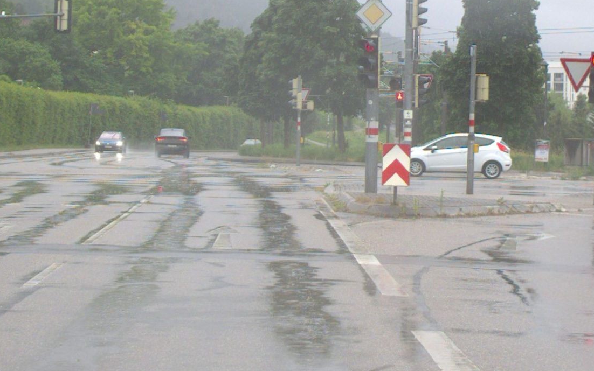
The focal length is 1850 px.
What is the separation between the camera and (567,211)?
36374 millimetres

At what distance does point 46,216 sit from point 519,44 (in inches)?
2040

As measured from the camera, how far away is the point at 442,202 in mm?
32871

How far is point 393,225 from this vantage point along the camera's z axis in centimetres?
2834

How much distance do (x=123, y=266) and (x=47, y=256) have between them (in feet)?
5.28

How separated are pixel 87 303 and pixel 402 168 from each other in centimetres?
1789

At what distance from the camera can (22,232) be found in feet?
80.1

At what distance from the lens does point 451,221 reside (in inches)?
1225

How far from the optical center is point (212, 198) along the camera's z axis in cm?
4021

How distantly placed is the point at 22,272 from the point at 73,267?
35.2 inches

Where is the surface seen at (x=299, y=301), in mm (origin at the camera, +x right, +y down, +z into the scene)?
(50, 2061, 33028)

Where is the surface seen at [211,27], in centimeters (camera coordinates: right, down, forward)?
(-187, -341, 4006)

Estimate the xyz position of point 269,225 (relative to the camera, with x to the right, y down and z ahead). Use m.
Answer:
(-0.59, 0.86, 40.50)

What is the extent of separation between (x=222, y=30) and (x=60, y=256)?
20.0 meters

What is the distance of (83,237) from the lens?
77.0ft

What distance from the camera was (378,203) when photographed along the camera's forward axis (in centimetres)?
3303

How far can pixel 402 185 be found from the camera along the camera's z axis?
33.1 metres
